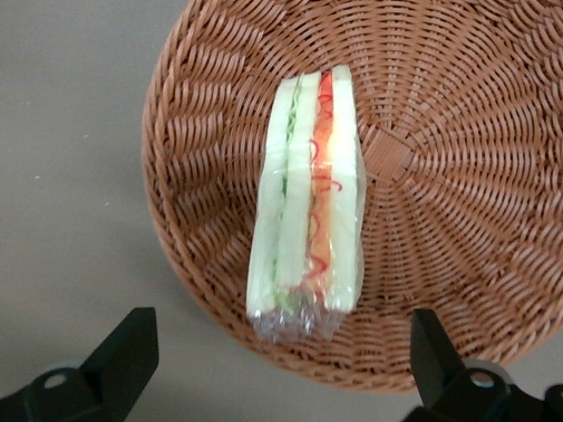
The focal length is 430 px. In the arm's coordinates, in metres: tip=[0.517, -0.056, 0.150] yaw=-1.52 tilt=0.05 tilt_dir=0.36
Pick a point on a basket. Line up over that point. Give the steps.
Basket: at (496, 125)
Spot straight below the gripper: (292, 287)
Offset right in the picture ≈ 0.128 m
Offset up in the picture ≈ 0.069 m
Picture right, in the arm's axes = (cos(yaw), sin(yaw)) = (cos(-1.52), sin(-1.52)) = (0.051, -0.999)
Picture up, in the arm's axes = (-sin(yaw), cos(yaw)) = (0.999, 0.051)
Move = offset right × picture right + offset up × picture up = 0.128 × (0.051, -0.999) + 0.069 × (0.999, 0.051) = (0.075, -0.124) m
Target = tip + move = (0.517, -0.056) + (0.075, -0.124) = (0.592, -0.180) m
Distance to move = √(0.075² + (-0.124)²) = 0.145 m
Already lined up (within 0.02 m)? 0.145 ≥ 0.02, so no
